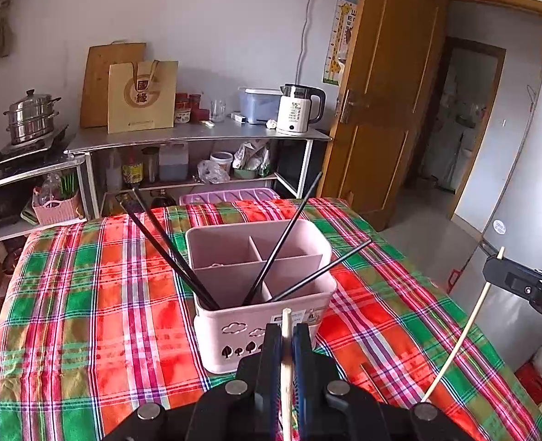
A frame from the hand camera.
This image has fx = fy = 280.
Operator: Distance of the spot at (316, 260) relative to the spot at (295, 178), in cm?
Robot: 125.6 cm
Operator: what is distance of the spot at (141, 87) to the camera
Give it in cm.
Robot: 105.2 cm
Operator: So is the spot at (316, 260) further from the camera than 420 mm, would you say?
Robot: No
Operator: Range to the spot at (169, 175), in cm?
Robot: 145.5 cm
